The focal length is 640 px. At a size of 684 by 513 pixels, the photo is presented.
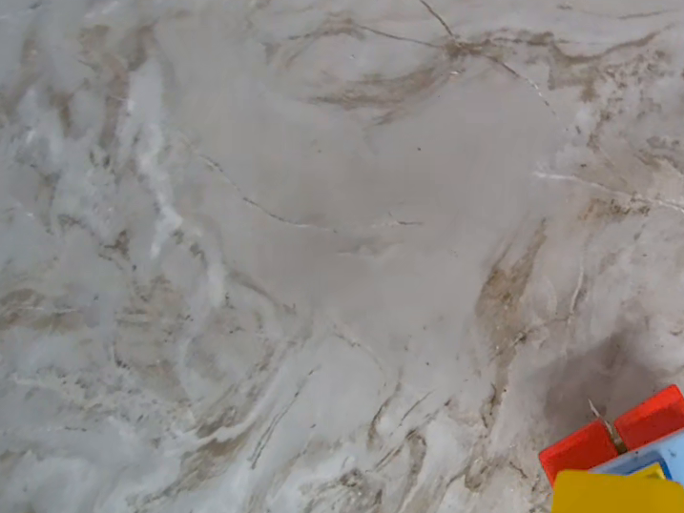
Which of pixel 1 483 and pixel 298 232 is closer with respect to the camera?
pixel 298 232

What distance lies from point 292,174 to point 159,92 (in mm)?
97

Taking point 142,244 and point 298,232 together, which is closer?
point 298,232

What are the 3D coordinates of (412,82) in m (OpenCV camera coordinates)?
(0.040, -0.087, 0.354)

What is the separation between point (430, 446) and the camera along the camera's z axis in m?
0.316

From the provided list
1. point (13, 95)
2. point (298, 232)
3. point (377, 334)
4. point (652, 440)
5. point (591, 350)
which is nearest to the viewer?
point (652, 440)

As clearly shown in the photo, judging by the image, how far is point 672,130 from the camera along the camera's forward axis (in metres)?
0.290

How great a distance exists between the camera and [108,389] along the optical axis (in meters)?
0.396

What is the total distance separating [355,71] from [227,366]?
6.33 inches

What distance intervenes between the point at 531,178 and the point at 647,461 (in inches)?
5.82

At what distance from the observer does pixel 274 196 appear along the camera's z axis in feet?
1.235

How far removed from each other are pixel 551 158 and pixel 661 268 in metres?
0.077

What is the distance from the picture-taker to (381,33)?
0.368 m

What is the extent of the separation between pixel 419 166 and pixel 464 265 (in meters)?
0.056

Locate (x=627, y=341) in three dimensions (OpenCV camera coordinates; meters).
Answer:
(0.134, 0.039, 0.283)

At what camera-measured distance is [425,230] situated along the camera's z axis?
33.6 centimetres

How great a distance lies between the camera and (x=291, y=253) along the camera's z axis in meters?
0.366

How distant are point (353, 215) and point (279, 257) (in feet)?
0.145

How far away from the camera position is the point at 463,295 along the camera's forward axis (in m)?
0.322

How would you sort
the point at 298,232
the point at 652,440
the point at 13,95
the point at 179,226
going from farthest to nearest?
the point at 13,95
the point at 179,226
the point at 298,232
the point at 652,440

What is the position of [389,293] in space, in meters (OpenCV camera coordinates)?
(0.026, 0.018, 0.339)

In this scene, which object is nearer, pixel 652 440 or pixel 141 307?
pixel 652 440

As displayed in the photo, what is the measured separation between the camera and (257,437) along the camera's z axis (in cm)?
35.5
